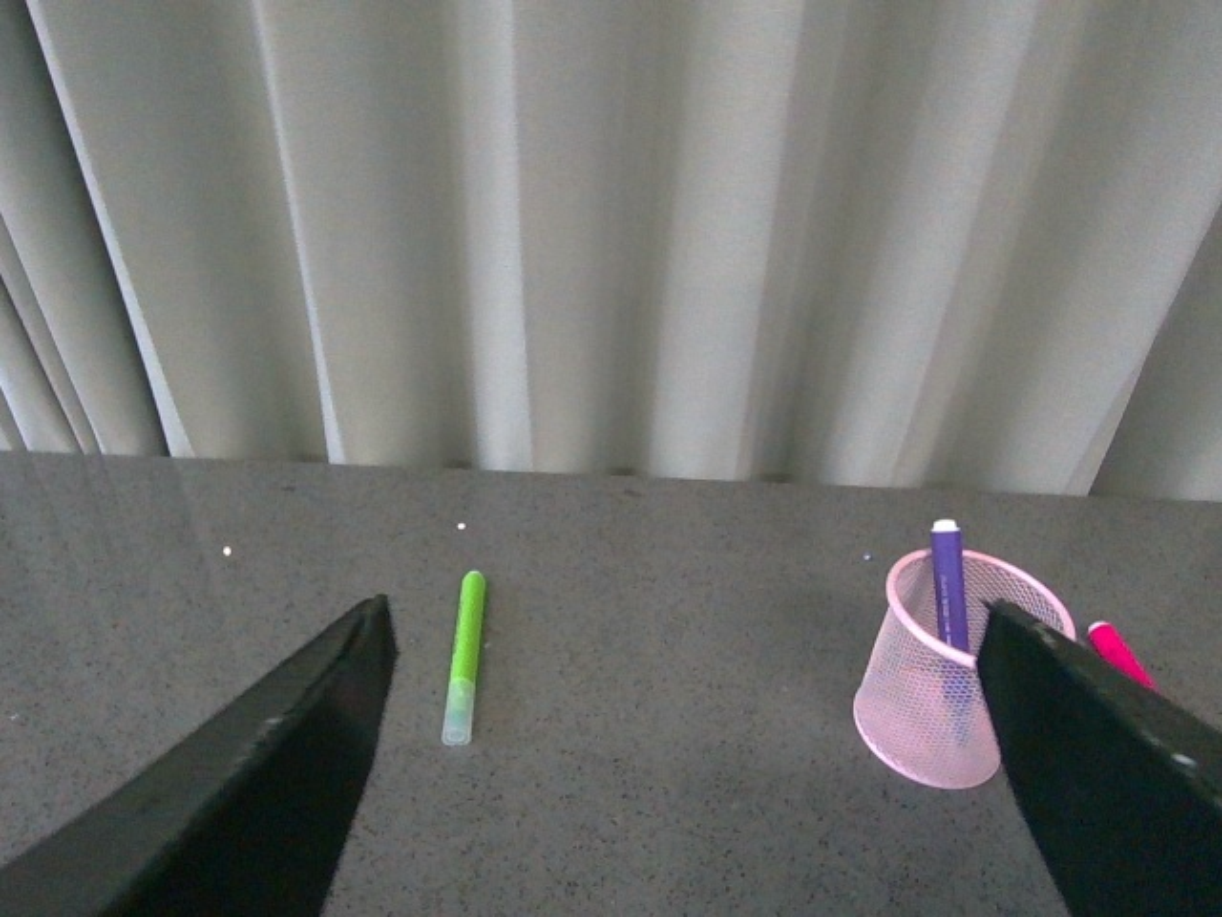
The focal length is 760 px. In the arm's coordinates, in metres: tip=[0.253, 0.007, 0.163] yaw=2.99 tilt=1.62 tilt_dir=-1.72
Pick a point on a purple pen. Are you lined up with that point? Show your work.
Purple pen: pixel (944, 535)
Where the gripper would land if lowered vertically: below the image
Offset right in the image ≈ 0.174 m
Offset up in the image ≈ 0.260 m
Image right, in the arm's axes = (cos(yaw), sin(yaw)) = (cos(2.99), sin(2.99)) = (-0.989, 0.151)
Image up, in the arm's axes = (-sin(yaw), cos(yaw)) = (-0.151, -0.989)
Move = offset right × image right + offset up × image up = 0.174 × (-0.989, 0.151) + 0.260 × (-0.151, -0.989) = (-0.211, -0.231) m
Target = tip + move = (0.253, 0.007) + (-0.211, -0.231) = (0.042, -0.224) m
Length of the move = √((-0.211)² + (-0.231)²) = 0.313 m
Lined up (within 0.02 m)? 0.313 ≥ 0.02, so no
